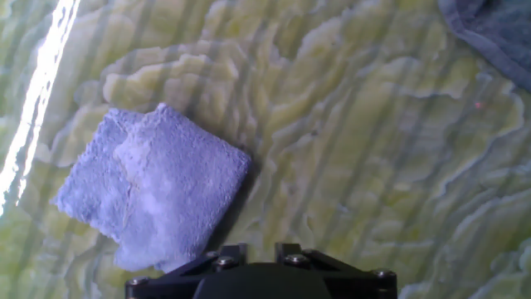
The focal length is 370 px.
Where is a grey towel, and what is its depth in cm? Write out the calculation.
Pixel: (150, 188)
Edge pixels: (86, 151), (213, 229)
Span in pixels = √((213 - 86)² + (229 - 151)²) = 149 px
True span ≈ 15.7 cm
Distance from the camera = focal length × true span / span in pixels = 370 × 15.7 / 149 = 39.0 cm
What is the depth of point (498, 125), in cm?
41.4
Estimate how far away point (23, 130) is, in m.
0.419
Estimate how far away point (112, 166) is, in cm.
39.2
